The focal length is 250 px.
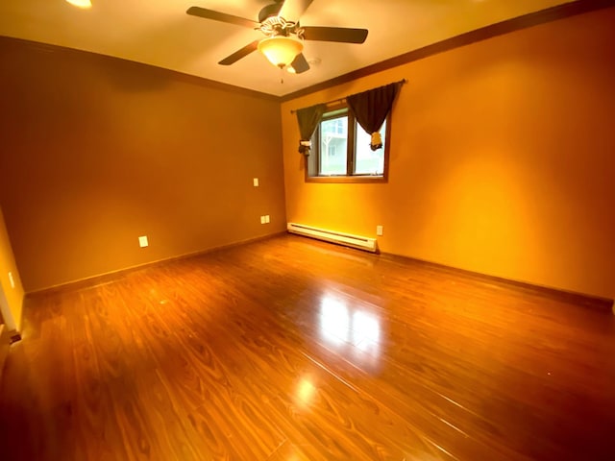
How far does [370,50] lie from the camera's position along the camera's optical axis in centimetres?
264

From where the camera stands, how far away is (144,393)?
136cm

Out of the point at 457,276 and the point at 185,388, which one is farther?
the point at 457,276

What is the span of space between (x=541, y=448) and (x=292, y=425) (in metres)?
1.05

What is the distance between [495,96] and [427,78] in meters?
0.69

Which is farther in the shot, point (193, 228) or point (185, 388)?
point (193, 228)

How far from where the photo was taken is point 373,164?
3389 mm

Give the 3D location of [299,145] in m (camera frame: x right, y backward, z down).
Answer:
(-0.13, -4.07, -1.38)

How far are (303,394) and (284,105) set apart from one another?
4.13m

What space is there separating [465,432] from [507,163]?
2.27m

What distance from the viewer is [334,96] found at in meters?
3.48

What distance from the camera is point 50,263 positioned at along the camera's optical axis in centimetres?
251

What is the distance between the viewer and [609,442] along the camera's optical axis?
1.06m

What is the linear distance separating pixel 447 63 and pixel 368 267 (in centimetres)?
227

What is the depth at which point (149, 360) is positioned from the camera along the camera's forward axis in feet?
5.26

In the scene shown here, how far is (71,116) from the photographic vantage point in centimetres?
248

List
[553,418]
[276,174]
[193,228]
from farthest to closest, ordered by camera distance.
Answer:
[276,174]
[193,228]
[553,418]

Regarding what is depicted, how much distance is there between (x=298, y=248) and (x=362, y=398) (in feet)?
8.58

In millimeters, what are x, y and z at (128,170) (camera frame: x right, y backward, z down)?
(-2034, -2855, -682)

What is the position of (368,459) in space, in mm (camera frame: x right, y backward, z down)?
(248, -1024, 933)

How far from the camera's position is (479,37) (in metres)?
2.30

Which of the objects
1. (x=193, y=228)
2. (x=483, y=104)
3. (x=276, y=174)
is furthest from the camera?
(x=276, y=174)
